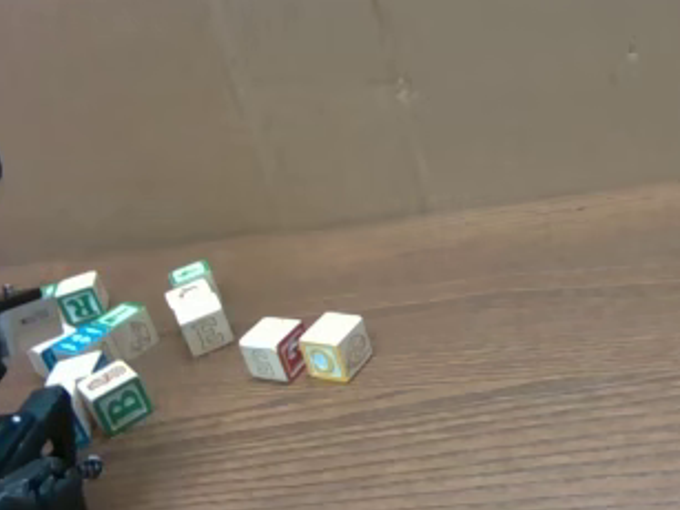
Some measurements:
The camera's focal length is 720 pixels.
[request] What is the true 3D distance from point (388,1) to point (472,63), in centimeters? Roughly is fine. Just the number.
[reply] 8
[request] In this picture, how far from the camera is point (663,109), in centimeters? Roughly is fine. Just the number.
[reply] 54
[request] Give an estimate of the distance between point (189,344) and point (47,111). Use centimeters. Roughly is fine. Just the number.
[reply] 35
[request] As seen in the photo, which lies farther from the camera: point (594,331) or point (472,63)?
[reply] point (472,63)
